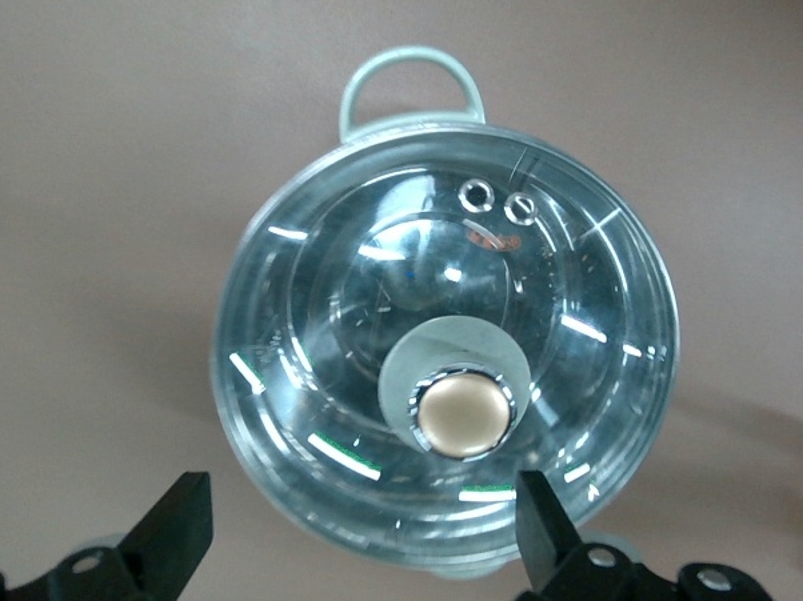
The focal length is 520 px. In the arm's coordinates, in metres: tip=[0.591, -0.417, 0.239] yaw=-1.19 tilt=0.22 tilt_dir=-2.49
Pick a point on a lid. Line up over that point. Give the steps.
Lid: at (448, 320)
Where the gripper would land: (364, 300)
Offset right in the image: about 0.040 m
Offset up in the image: about 0.020 m (measured parallel to the ground, though from here the point appears below the landing spot)
Image right, in the arm's axes = (cos(yaw), sin(yaw)) = (cos(-1.19), sin(-1.19)) = (0.372, -0.928)
Image up, in the arm's axes = (-sin(yaw), cos(yaw)) = (0.928, 0.372)
Move = offset right * image right + offset up * image up = 0.040 * (0.372, -0.928) + 0.020 * (0.928, 0.372) = (0.033, -0.030) m
Target = tip + move = (0.591, -0.417) + (0.033, -0.030) = (0.624, -0.447) m
Length of the move = sqrt(0.033^2 + (-0.030)^2) = 0.045 m
Lined up before the move (within 0.02 m)? 0.045 >= 0.02, so no
